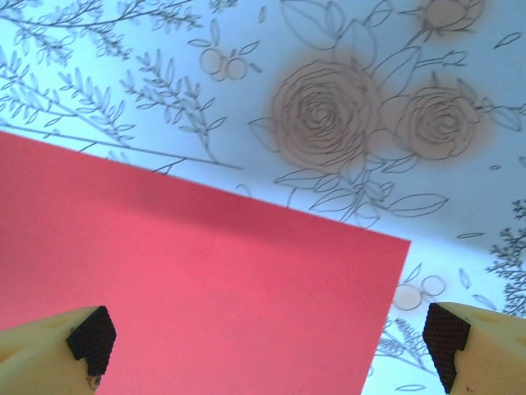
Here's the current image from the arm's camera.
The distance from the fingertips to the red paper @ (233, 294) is 0.04 meters.
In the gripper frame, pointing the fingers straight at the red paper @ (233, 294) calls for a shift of 0.01 meters left and 0.02 meters down.
